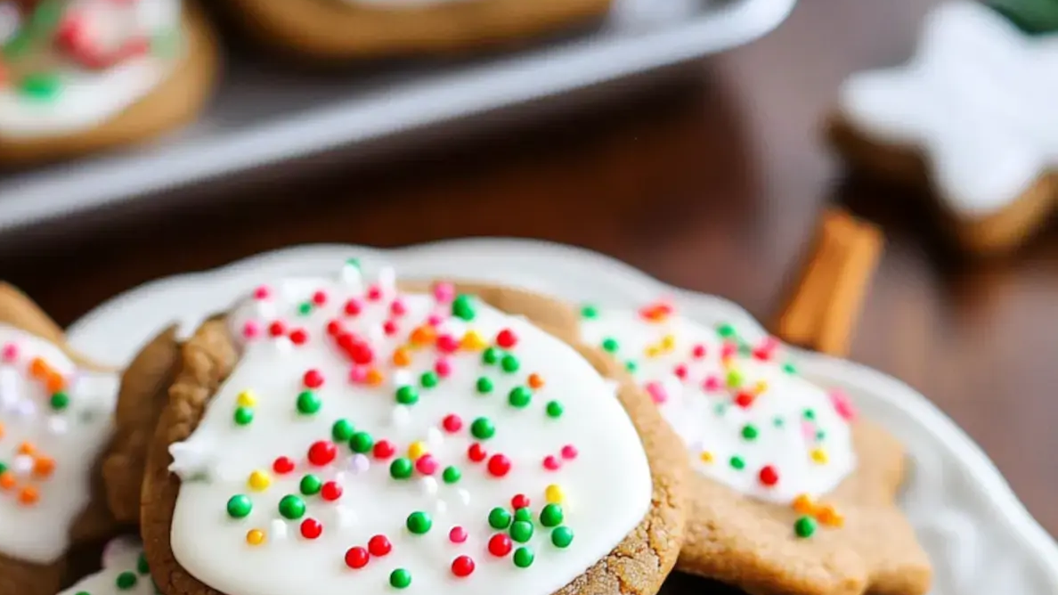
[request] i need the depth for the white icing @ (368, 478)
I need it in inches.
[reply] 12 in.
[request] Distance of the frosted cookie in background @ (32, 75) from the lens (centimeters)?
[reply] 42 cm.
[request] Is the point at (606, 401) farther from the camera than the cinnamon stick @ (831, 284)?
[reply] Nope.
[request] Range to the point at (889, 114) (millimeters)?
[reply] 436 mm.
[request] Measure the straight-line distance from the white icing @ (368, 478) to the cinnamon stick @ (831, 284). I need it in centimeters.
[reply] 11 cm.
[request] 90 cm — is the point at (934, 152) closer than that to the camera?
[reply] Yep.
